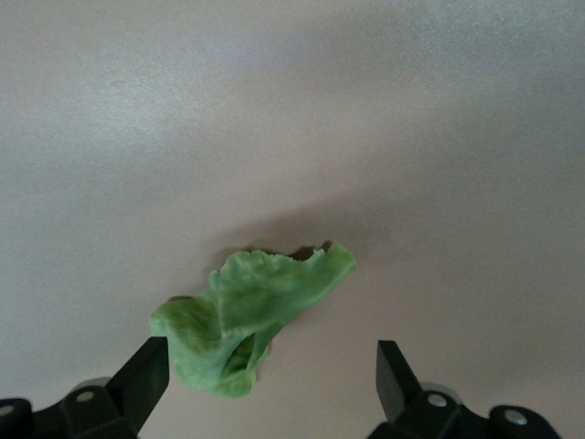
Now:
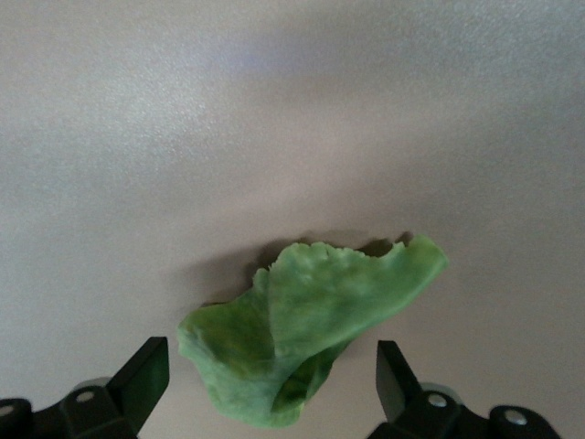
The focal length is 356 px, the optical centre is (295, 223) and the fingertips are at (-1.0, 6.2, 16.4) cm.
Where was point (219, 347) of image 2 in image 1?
[182, 332]
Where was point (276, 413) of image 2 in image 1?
[226, 383]
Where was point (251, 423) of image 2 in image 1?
[207, 392]
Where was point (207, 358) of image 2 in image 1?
[173, 342]
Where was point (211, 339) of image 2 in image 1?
[176, 326]
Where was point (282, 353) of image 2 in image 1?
[227, 335]
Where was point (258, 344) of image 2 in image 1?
[210, 329]
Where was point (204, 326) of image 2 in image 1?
[171, 316]
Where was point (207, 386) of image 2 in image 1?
[175, 365]
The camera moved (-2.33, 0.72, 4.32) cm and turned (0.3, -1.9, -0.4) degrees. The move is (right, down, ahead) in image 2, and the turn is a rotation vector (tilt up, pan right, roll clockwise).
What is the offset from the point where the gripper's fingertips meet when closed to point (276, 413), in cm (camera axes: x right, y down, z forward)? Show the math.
In image 1: (226, 383)
Lens distortion: small
With the camera's turn undone = (226, 383) rotated by (-0.3, 1.9, 0.4) degrees = (237, 384)
Shift in x = 237 − 276 = -39 px
Pixels from centre = 237 − 295 = -58 px
Depth = (focal length × move right − pixels from centre × move ahead) / shift = (356 × (-2.33) − (-58) × 4.32) / (-39) = (-829.48 − (-250.56)) / (-39) = -578.92 / (-39) = 14.8 cm
Right of the camera = (x − centre x) × depth / focal length = (276 − 295) × 14.8 / 356 = -0.8 cm
Down from the camera = (y − centre y) × depth / focal length = (413 − 223) × 14.8 / 356 = 7.9 cm
Offset = (right, down, depth) − fingertips = (-0.8, 7.9, 14.8) − (-1.0, 6.2, 16.4) = (0.2, 1.7, -1.6) cm
Would closing now pinch that exact spot? maybe
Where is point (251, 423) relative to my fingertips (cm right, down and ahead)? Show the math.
In image 1: (207, 392)
Lens distortion: small
With the camera's turn undone = (207, 392) rotated by (-0.3, 1.9, 0.4) degrees = (218, 392)
Shift in x = 218 − 251 = -33 px
Pixels from centre = 218 − 295 = -77 px
Depth = (focal length × move right − pixels from centre × move ahead) / shift = (356 × (-2.33) − (-77) × 4.32) / (-33) = (-829.48 − (-332.64)) / (-33) = -496.84 / (-33) = 15.1 cm
Right of the camera = (x − centre x) × depth / focal length = (251 − 295) × 15.1 / 356 = -1.9 cm
Down from the camera = (y − centre y) × depth / focal length = (423 − 223) × 15.1 / 356 = 8.5 cm
Offset = (right, down, depth) − fingertips = (-1.9, 8.5, 15.1) − (-1.0, 6.2, 16.4) = (-0.9, 2.3, -1.3) cm
Would closing now pinch that exact spot? no
